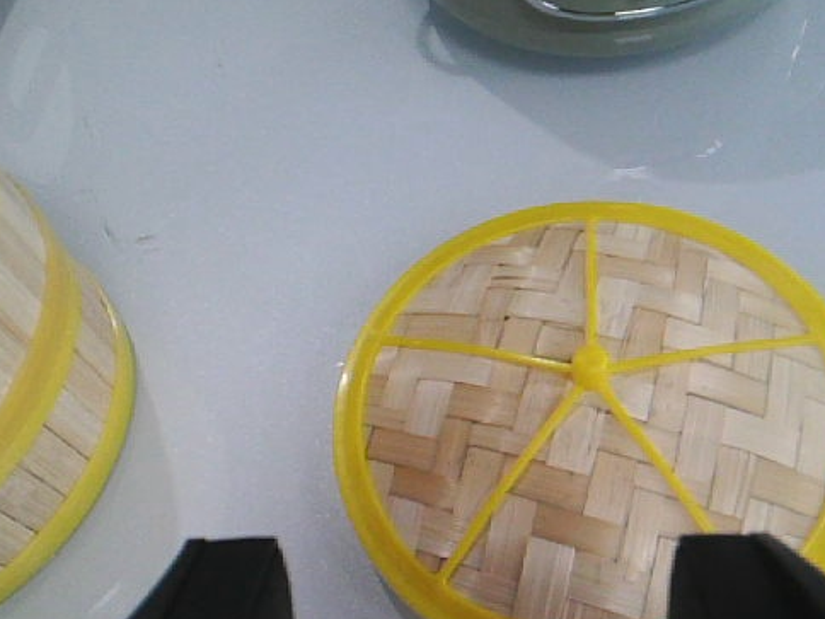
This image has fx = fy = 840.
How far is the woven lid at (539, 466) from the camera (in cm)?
35.7
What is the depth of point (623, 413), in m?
0.33
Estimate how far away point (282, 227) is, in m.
0.45
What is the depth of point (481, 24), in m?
0.47
